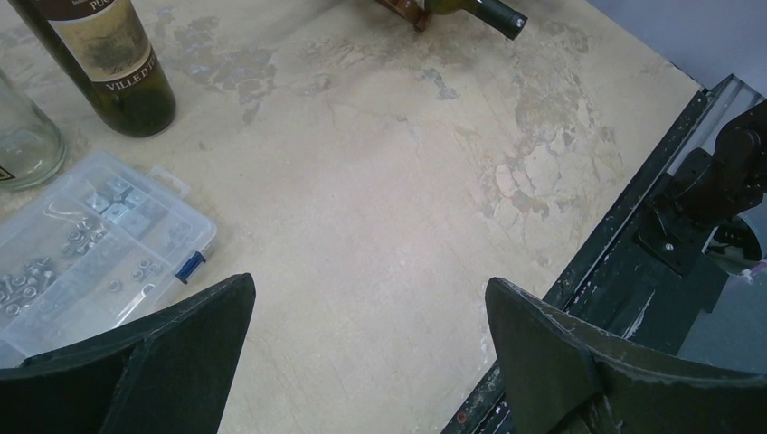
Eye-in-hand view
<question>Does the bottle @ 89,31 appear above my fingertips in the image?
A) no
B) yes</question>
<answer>B</answer>
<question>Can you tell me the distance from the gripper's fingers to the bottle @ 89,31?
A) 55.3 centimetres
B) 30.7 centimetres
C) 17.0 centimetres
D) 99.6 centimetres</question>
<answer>B</answer>
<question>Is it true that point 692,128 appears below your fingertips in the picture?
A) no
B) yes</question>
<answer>A</answer>
